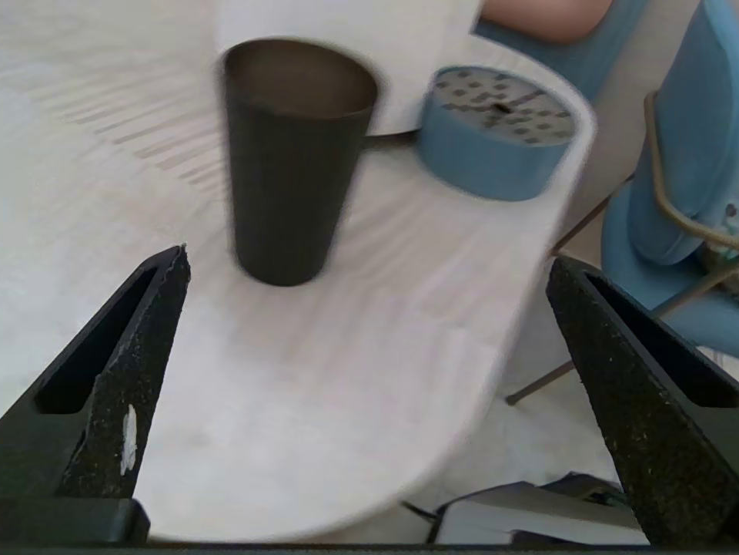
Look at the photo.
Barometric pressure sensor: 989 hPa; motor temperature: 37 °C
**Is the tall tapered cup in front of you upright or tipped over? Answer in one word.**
Upright

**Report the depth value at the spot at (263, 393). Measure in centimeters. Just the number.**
23.5

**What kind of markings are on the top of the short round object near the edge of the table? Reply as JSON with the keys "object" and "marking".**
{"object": "short round object", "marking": "small dark patches on a pale top"}

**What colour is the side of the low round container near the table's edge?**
The side of the low round container is blue.

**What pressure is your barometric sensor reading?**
My barometric pressure sensor is reading 989 hPa.

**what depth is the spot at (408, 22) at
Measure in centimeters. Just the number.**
34.4

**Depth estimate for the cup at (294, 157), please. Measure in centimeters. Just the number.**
22.4

